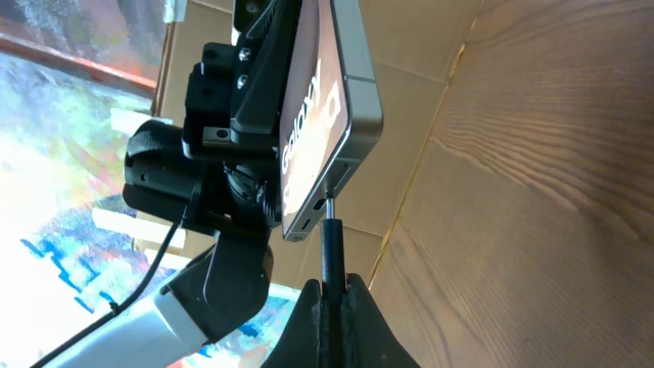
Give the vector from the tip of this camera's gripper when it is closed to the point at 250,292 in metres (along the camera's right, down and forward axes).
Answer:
(-0.052, 0.045, 0.143)

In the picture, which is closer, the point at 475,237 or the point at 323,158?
the point at 323,158

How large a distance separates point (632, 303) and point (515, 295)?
4.69 inches

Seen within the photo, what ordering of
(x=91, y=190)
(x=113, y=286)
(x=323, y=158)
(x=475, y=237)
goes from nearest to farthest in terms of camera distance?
1. (x=323, y=158)
2. (x=475, y=237)
3. (x=91, y=190)
4. (x=113, y=286)

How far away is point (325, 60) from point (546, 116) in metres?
0.40

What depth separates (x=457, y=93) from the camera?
66.5cm

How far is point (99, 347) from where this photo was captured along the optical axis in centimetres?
23.2

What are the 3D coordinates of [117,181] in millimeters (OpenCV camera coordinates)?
(-503, -2, 800)

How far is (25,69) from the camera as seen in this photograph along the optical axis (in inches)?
28.92

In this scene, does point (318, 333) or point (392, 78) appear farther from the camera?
point (392, 78)

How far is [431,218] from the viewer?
61.3 centimetres

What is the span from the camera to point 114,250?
2.812 ft

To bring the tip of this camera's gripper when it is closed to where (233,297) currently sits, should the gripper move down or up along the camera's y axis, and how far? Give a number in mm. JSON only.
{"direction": "down", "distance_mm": 47}

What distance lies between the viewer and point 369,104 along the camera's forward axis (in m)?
0.07

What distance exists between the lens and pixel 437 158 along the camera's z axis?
0.66m

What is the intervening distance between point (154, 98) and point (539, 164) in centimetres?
75.2

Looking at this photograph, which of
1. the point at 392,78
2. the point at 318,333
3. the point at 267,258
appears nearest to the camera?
the point at 318,333

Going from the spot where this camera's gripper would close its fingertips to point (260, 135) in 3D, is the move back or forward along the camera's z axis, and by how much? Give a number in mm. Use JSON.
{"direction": "forward", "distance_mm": 68}

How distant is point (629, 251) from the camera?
0.25 m

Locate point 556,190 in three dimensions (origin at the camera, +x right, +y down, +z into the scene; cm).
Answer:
(24.1, 0.9, 34.1)

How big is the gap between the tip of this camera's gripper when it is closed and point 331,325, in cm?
2.4

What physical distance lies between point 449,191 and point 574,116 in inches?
9.81

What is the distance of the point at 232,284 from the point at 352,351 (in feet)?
0.63

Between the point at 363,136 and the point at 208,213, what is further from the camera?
the point at 208,213

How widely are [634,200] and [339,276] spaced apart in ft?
0.98

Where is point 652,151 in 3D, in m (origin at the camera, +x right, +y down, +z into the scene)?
(0.258, -0.024, 0.258)

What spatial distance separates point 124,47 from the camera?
725 millimetres
